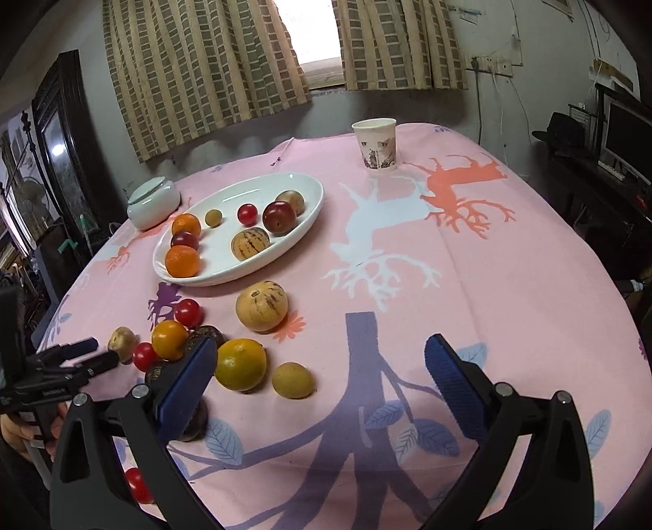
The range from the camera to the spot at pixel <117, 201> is 114.6 cm.
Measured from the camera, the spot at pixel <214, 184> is 52.1 cm away.
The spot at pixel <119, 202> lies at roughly 116.5 cm from the camera.
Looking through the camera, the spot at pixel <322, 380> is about 16.5 cm away.
